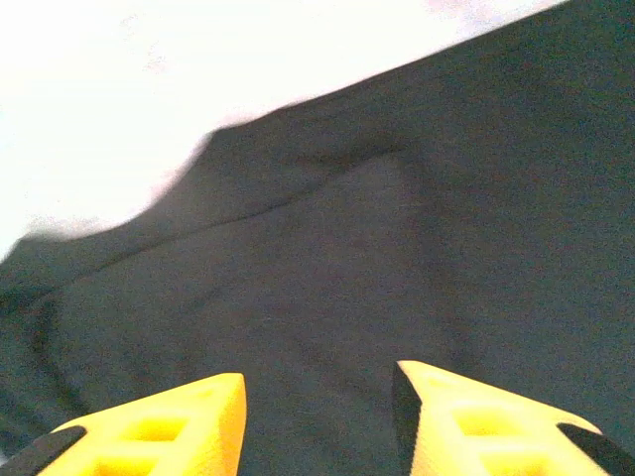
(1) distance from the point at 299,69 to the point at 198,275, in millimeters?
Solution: 113 millimeters
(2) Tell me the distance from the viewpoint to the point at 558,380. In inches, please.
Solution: 7.3 inches
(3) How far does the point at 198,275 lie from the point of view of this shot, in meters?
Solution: 0.202 meters
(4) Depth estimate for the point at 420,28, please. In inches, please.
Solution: 6.8 inches
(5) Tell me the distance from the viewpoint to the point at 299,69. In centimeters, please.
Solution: 18.2 centimeters
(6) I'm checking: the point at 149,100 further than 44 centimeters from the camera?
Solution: No
